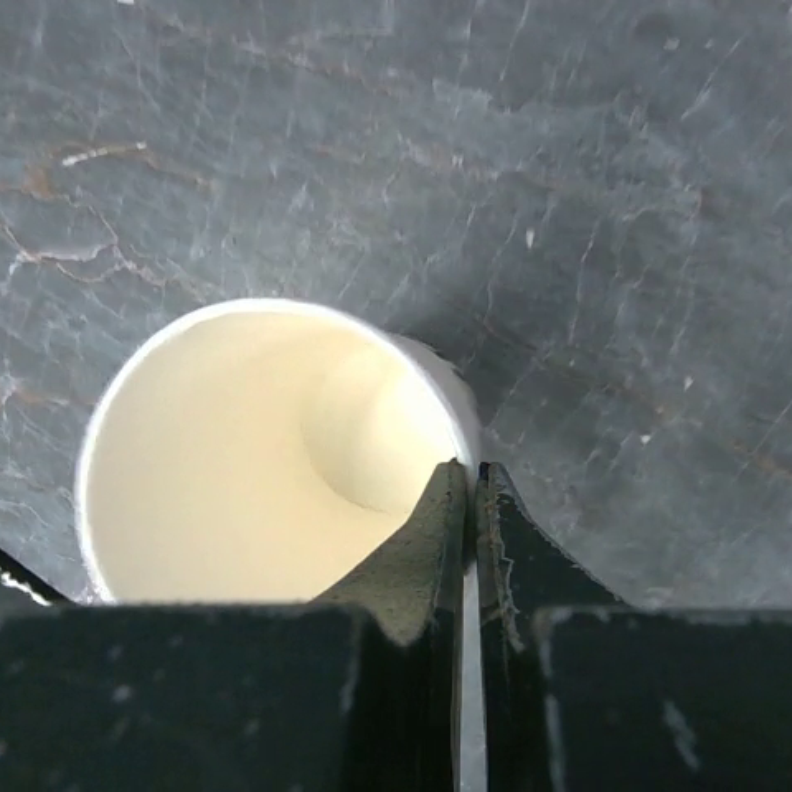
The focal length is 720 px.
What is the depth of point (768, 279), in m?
0.235
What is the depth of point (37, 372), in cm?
27.2
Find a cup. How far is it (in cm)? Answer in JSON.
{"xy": [281, 419], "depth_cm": 21.6}
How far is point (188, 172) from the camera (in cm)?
25.1
